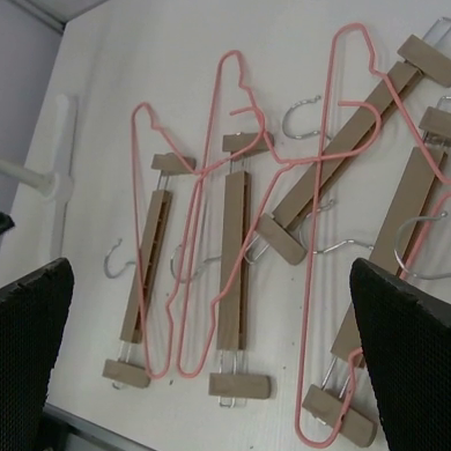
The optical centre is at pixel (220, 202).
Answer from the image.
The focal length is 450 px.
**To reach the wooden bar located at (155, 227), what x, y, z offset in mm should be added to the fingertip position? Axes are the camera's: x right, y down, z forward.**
(-76, 9, 404)

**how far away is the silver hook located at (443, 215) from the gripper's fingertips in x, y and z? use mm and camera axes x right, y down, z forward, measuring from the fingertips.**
(176, -10, 199)

